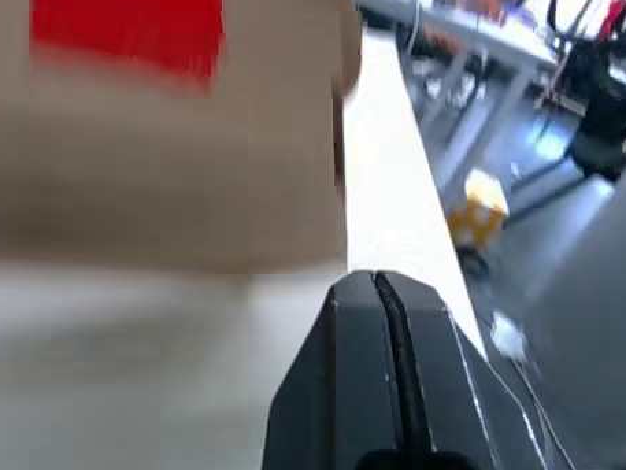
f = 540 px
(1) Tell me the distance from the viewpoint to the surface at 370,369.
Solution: around 6.3 cm
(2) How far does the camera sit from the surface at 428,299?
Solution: around 7.6 cm
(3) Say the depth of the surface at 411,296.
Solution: around 7.7 cm
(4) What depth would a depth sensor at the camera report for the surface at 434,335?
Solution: around 6.8 cm
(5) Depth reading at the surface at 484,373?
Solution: around 6.5 cm
